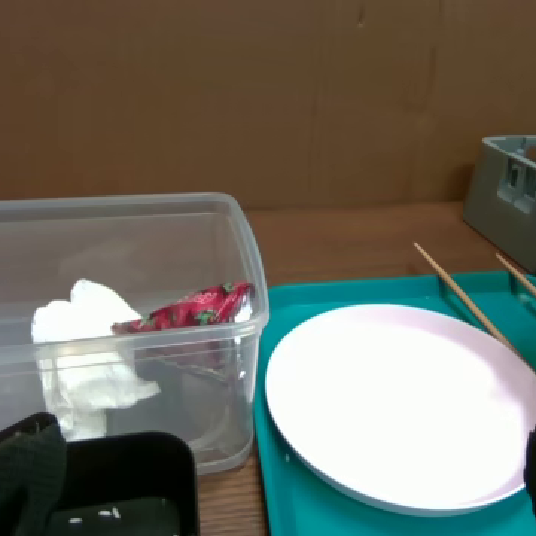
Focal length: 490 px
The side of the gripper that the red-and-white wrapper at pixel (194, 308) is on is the left.
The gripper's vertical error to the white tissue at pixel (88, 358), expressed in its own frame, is 0.063 m down.
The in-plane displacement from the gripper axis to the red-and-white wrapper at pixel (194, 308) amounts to 0.059 m left and 0.068 m down.
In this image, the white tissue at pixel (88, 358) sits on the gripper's left.
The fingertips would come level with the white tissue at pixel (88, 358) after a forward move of 0.112 m.
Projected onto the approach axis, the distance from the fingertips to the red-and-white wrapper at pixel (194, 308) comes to 0.166 m.
